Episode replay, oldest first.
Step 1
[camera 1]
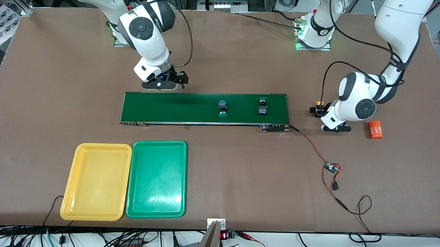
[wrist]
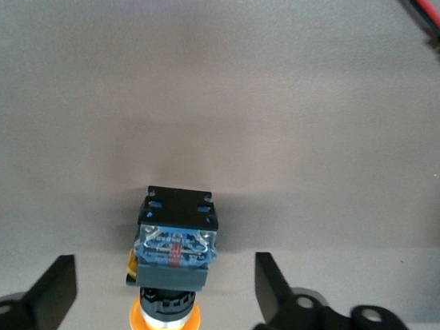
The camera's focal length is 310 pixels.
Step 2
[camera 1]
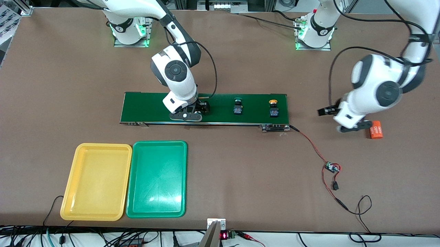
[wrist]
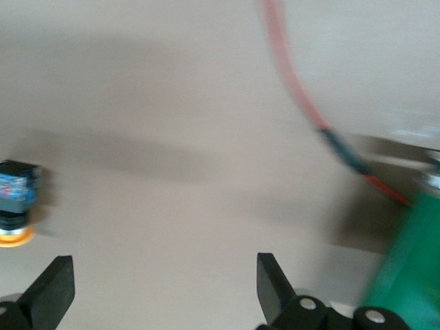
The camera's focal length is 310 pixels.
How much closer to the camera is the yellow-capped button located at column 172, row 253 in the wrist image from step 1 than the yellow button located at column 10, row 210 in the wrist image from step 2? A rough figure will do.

15 centimeters

